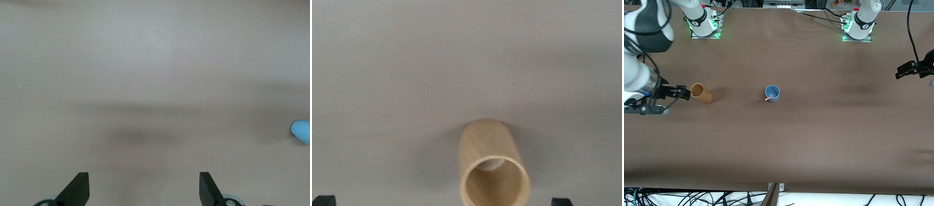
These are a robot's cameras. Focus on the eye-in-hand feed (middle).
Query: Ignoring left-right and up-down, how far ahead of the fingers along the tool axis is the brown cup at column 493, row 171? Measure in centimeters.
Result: 34.0 centimeters
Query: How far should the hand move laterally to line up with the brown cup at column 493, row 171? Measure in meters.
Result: 0.045 meters to the right
